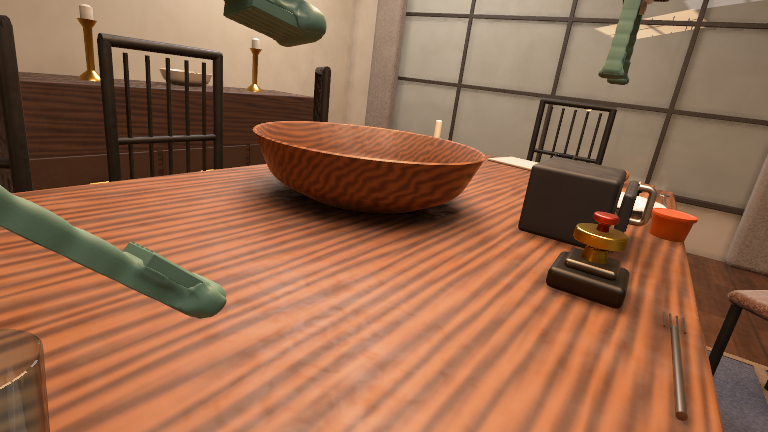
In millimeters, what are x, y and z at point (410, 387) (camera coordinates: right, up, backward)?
(25, -164, -399)

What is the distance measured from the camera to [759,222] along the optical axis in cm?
310.1

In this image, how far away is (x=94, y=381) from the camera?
357 millimetres

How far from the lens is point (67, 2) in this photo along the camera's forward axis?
2561mm

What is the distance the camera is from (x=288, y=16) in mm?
193

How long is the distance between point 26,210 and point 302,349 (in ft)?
1.091

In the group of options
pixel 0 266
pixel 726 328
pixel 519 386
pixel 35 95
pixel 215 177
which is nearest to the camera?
pixel 519 386

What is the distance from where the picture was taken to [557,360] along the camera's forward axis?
1.545 feet

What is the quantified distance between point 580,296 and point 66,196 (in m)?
0.909

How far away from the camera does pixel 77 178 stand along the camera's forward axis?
209.1 cm

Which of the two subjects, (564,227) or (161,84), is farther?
(161,84)

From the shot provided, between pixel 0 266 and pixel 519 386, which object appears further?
pixel 0 266

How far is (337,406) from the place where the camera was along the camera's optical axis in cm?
36.4

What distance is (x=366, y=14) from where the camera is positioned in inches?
185.00

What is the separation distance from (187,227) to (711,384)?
2.478 ft

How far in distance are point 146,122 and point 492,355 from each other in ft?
7.993

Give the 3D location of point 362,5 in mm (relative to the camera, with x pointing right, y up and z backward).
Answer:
(-242, 2371, -4704)

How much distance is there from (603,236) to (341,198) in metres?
0.453

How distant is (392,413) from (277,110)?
2987 mm

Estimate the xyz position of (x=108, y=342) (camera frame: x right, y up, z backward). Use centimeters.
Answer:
(-26.8, -12.3, -40.6)

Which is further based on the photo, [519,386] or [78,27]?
[78,27]

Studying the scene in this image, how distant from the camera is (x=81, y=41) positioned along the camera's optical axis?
8.770 ft

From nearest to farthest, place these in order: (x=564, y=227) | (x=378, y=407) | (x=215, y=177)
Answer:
(x=378, y=407) < (x=564, y=227) < (x=215, y=177)
